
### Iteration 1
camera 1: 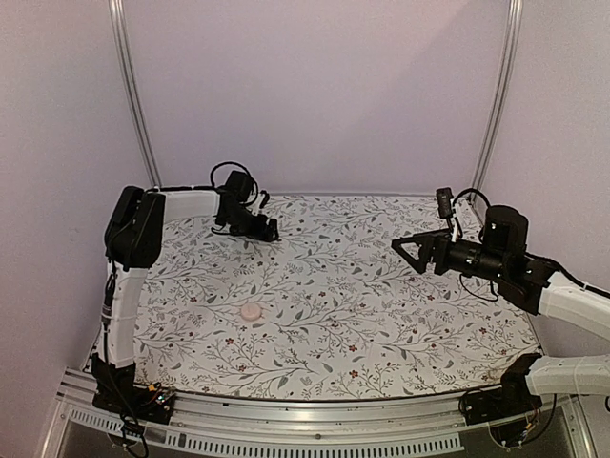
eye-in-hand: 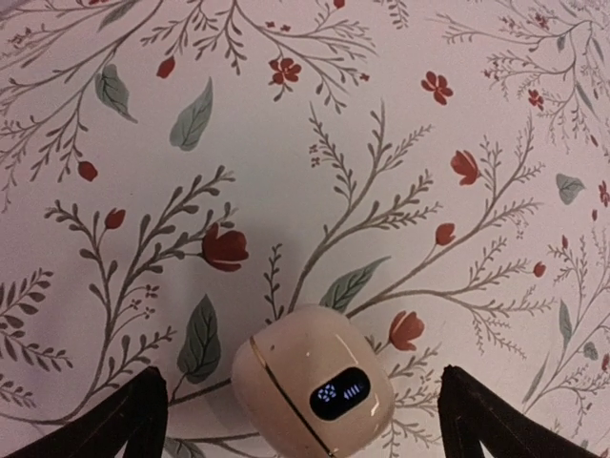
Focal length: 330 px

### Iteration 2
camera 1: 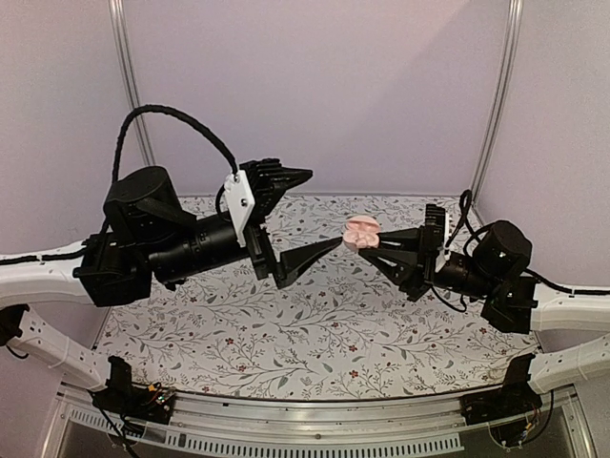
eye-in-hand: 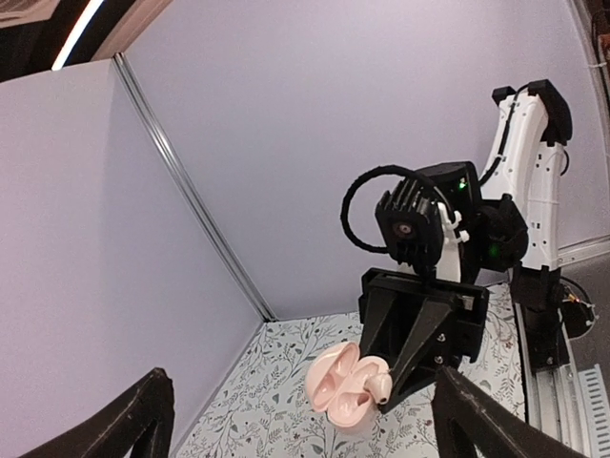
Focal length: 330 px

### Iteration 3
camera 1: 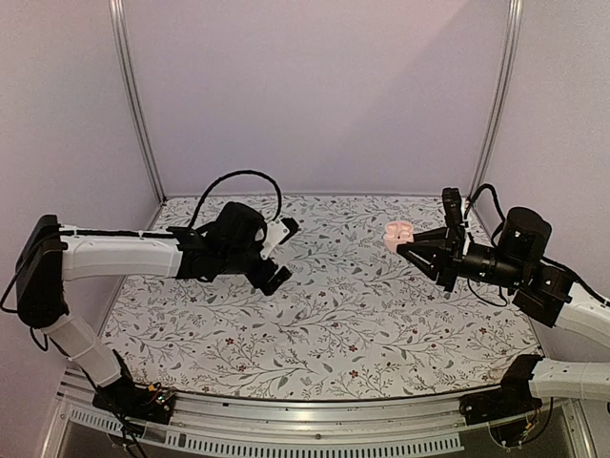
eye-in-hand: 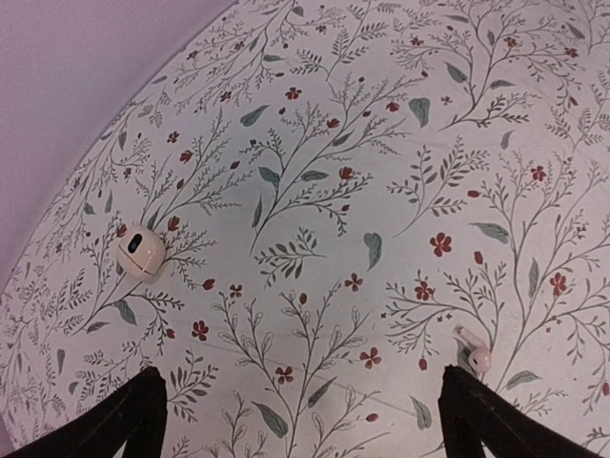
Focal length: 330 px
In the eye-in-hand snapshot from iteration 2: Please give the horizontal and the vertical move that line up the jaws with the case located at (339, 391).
The alignment correction needed for the case located at (339, 391) in the gripper's own frame is 20 mm right and 68 mm down.
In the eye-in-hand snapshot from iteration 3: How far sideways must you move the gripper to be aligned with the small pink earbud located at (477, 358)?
Centering the tool tip on the small pink earbud located at (477, 358) calls for a sideways translation of 115 mm right.
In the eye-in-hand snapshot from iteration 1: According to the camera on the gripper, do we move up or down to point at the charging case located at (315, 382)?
To point straight at the charging case located at (315, 382), the robot's hand shifts in its camera picture up.
